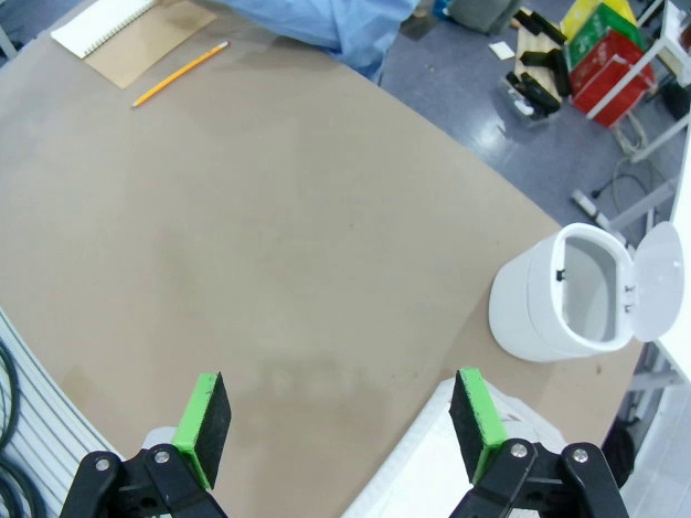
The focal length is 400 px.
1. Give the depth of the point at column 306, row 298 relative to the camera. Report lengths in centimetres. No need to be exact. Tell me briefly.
The z-distance from the camera to the point at column 306, row 298 is 46 cm.
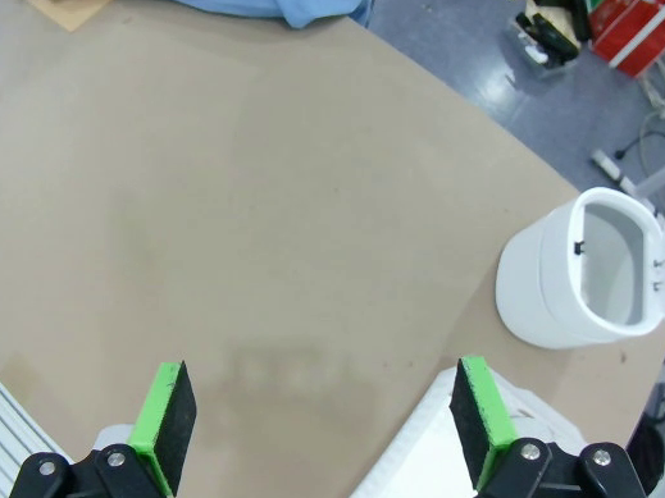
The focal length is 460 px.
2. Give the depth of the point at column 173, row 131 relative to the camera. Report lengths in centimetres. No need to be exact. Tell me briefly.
The z-distance from the camera to the point at column 173, row 131 is 48 cm.
